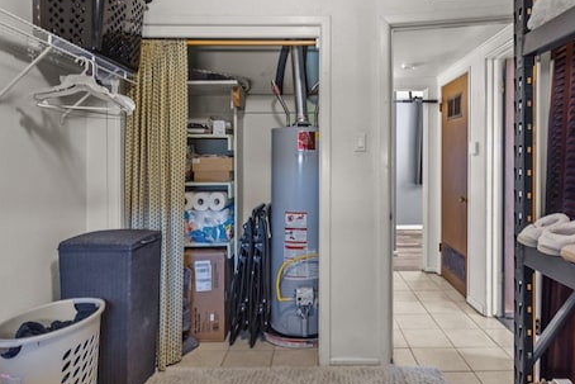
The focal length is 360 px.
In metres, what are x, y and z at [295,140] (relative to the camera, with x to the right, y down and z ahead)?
(0.07, -0.37, 2.52)

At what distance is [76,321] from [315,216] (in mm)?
1456

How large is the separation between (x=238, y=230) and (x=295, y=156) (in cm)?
87

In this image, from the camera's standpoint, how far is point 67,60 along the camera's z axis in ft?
6.51

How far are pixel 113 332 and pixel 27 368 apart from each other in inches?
17.6

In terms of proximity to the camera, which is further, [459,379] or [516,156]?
[459,379]

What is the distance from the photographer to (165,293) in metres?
2.26

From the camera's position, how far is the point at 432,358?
2.25m

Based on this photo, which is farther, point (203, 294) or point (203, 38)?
point (203, 294)

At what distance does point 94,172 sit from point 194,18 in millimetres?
1081

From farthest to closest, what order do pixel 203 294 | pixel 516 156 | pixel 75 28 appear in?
pixel 203 294 > pixel 75 28 > pixel 516 156

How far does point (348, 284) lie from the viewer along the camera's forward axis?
82.9 inches

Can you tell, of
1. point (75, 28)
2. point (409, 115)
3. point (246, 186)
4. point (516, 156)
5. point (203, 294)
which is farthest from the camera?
point (409, 115)

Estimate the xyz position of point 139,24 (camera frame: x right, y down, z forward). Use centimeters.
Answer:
(-80, -93, 203)

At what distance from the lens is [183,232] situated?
2.28 meters

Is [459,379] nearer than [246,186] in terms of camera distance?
Yes

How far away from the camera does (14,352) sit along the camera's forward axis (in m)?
1.45

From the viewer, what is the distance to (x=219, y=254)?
2.64m

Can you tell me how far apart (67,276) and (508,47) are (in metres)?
3.05

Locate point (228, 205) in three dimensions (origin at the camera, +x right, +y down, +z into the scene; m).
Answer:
(-0.42, 0.10, 2.73)

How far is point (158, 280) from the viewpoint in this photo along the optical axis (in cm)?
216

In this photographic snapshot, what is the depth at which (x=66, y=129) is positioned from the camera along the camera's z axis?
206 cm

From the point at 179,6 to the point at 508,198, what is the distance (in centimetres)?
267
